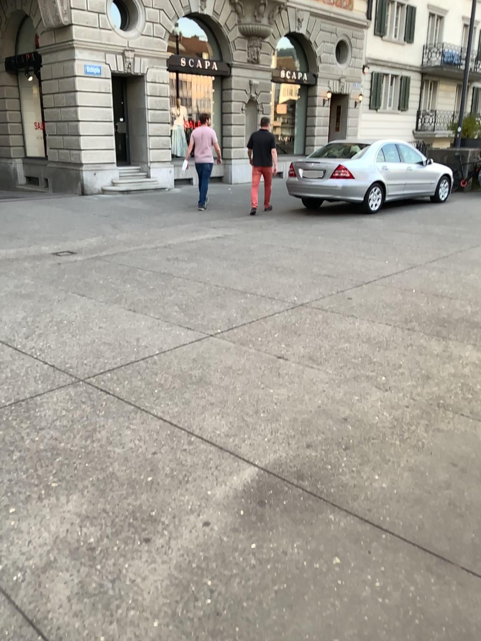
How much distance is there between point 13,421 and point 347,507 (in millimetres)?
1769

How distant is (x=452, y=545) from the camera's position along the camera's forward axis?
209 centimetres

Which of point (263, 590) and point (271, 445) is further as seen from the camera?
point (271, 445)

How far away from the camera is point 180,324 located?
4535mm

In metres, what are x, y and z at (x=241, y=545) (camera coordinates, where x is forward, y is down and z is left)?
(2.08, 0.82, -0.01)

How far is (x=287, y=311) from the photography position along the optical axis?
488 centimetres

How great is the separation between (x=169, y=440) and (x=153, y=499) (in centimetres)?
48

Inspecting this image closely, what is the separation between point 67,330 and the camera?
4.39m

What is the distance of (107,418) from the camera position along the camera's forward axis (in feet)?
9.88

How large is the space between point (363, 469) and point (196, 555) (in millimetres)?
896

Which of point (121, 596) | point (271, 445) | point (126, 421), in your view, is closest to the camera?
point (121, 596)

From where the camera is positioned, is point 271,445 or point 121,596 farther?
point 271,445

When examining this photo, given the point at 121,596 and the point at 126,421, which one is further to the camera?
the point at 126,421

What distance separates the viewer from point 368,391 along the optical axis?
11.0 feet

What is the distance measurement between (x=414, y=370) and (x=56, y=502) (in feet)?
7.57

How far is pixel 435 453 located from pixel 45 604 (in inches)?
69.9

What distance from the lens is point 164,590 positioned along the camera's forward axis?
1877 mm

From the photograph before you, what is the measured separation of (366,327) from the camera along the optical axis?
14.7ft

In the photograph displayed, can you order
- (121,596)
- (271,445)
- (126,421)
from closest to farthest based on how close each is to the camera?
(121,596) < (271,445) < (126,421)

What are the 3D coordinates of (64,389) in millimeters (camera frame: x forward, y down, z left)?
(3360, 404, 1034)

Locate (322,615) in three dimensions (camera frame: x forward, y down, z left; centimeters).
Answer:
(178, 91, -25)

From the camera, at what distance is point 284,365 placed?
3.75 metres

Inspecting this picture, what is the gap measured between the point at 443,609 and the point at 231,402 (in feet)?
5.34
